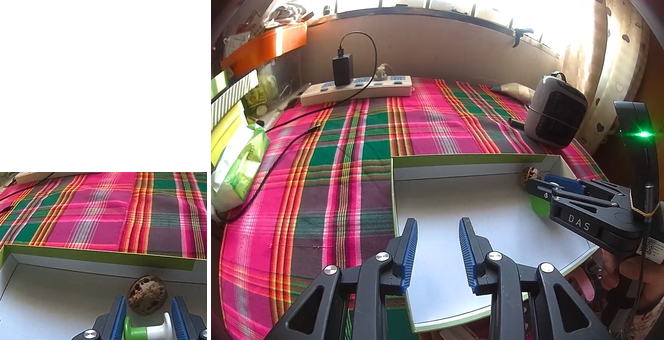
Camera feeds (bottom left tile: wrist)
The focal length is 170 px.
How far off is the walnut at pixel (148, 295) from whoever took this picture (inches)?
4.6 in.
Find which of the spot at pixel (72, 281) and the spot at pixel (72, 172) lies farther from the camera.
The spot at pixel (72, 172).
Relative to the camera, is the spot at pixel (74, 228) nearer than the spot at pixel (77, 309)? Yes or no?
No.
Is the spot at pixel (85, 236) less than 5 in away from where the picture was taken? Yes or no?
No.
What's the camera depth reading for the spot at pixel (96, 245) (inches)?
7.6 in.
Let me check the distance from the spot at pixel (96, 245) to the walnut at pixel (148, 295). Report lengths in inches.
3.7 in.
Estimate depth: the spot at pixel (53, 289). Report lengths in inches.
6.6 in.
